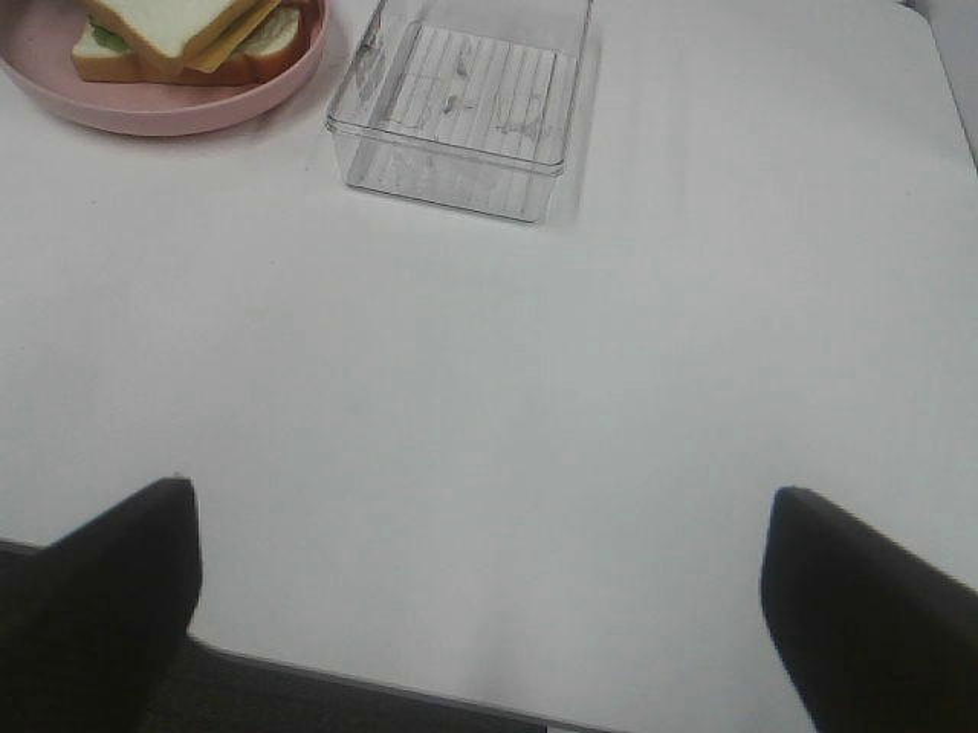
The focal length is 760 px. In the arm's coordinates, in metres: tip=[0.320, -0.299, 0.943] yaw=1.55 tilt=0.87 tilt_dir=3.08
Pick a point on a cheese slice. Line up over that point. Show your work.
Cheese slice: at (219, 52)
Spot straight below the gripper: (448, 673)
Gap right in the image ≈ -0.146 m
Gap up in the image ≈ 0.343 m
Image right, in the arm's axes = (cos(yaw), sin(yaw)) = (cos(1.55), sin(1.55)) = (0.021, 1.000)
Image up, in the arm's axes = (-sin(yaw), cos(yaw)) = (-1.000, 0.021)
Move = gap right × image right + gap up × image up = -0.146 × (0.021, 1.000) + 0.343 × (-1.000, 0.021) = (-0.346, -0.139) m
New position = tip + move = (0.320, -0.299) + (-0.346, -0.139) = (-0.026, -0.438) m
Distance to move = √((-0.346)² + (-0.139)²) = 0.373 m
Lined up before the move (within 0.02 m)? 0.373 ≥ 0.02, so no
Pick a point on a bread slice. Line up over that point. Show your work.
Bread slice: at (277, 45)
Spot straight below the gripper: (448, 673)
Gap right in the image ≈ -0.115 m
Gap up in the image ≈ 0.360 m
Image right, in the arm's axes = (cos(yaw), sin(yaw)) = (cos(1.55), sin(1.55)) = (0.021, 1.000)
Image up, in the arm's axes = (-sin(yaw), cos(yaw)) = (-1.000, 0.021)
Move = gap right × image right + gap up × image up = -0.115 × (0.021, 1.000) + 0.360 × (-1.000, 0.021) = (-0.362, -0.107) m
New position = tip + move = (0.320, -0.299) + (-0.362, -0.107) = (-0.042, -0.406) m
Distance to move = √((-0.362)² + (-0.107)²) = 0.377 m
Lined up before the move (within 0.02 m)? 0.377 ≥ 0.02, so no
